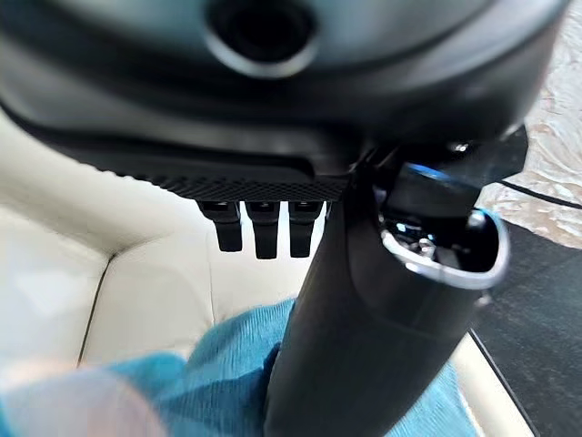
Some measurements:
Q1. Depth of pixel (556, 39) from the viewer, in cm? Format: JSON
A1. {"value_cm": 4.8}

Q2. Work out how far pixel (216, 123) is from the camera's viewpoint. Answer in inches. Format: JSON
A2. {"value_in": 2.3}

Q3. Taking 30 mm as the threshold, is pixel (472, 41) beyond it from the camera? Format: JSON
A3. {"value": true}

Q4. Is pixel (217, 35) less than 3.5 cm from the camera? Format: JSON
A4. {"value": false}

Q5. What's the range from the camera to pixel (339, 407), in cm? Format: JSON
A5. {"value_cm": 9.5}

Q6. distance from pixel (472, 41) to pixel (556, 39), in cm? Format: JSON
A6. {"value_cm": 1.8}

